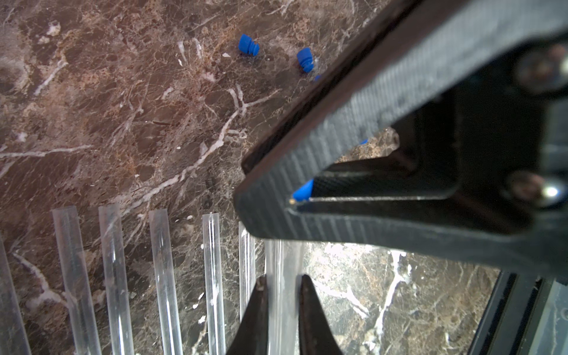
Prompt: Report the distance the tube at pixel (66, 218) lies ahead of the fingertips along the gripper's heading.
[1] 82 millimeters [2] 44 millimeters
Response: 1

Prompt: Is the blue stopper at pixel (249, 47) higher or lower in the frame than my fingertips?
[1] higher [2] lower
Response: 1

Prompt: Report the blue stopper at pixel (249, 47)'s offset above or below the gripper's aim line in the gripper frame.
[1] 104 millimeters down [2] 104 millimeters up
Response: 2

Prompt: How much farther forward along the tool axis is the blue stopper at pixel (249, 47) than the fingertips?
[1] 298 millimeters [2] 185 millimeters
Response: 2

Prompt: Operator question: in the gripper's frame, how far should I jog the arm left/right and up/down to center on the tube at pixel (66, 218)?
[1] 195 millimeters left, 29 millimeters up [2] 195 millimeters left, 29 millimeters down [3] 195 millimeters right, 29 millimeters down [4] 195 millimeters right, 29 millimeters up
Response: 2

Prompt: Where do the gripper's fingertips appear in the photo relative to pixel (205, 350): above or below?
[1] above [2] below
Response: 1

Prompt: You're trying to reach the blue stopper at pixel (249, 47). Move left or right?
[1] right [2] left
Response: 2

